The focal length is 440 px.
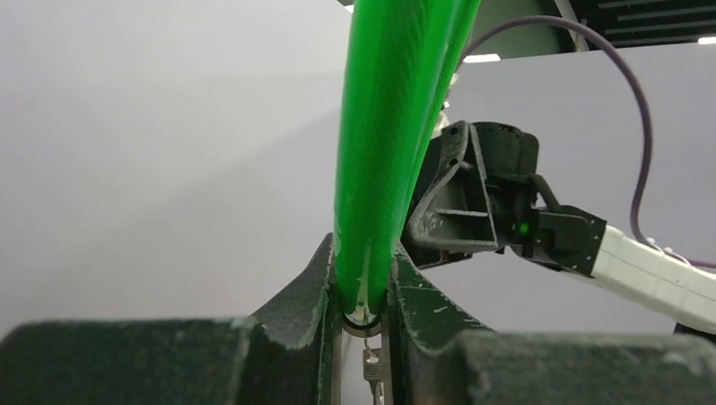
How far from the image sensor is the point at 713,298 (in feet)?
1.408

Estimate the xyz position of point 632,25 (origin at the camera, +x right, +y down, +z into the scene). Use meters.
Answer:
(1.849, -1.194, 2.842)

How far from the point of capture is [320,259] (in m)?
0.117

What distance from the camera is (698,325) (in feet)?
1.414

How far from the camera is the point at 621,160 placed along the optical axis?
0.865 meters

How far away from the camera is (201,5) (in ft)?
2.541

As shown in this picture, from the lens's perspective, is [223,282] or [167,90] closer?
[167,90]

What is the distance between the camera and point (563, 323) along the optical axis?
0.846 m

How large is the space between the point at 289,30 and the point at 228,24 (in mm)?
146

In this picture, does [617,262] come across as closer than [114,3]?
Yes

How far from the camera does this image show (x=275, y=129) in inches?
36.58

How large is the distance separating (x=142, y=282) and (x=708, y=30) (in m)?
3.494

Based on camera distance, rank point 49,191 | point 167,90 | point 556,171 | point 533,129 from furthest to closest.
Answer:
point 533,129 → point 556,171 → point 167,90 → point 49,191

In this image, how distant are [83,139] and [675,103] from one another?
1.060 metres

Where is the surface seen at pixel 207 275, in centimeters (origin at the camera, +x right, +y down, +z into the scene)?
(-29.6, 14.4, 86.1)

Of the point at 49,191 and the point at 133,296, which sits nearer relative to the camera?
the point at 49,191

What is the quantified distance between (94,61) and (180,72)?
0.137 metres

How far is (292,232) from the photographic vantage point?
1008 mm

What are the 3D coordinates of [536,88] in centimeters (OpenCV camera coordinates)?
(42.6, -27.2, 102.1)

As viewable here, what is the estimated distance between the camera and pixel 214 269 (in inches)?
34.26

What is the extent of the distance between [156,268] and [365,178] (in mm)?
798

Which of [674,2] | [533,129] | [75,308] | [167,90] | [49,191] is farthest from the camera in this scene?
[674,2]

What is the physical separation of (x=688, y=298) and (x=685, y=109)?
0.562 metres
